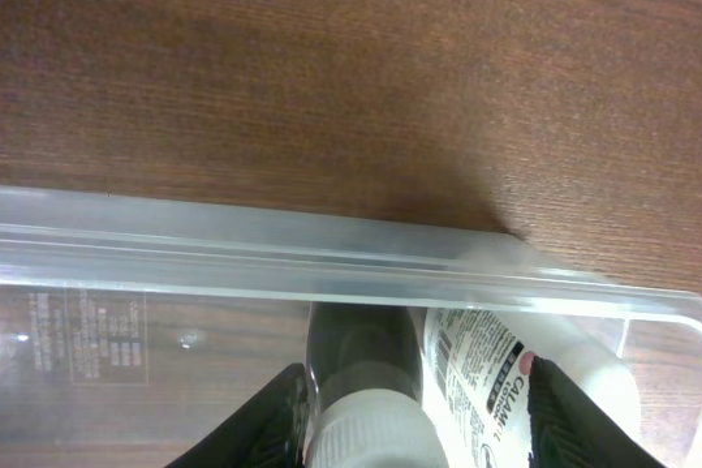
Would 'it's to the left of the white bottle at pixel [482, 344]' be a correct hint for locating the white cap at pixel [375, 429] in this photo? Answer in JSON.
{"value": "yes"}
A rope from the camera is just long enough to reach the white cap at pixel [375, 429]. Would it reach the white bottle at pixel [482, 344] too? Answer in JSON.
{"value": "no"}
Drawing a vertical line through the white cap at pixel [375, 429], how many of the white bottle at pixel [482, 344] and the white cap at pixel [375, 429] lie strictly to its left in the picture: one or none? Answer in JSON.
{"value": "none"}
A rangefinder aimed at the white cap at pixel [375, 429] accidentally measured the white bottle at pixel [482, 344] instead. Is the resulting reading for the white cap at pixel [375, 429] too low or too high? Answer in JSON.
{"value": "too high"}
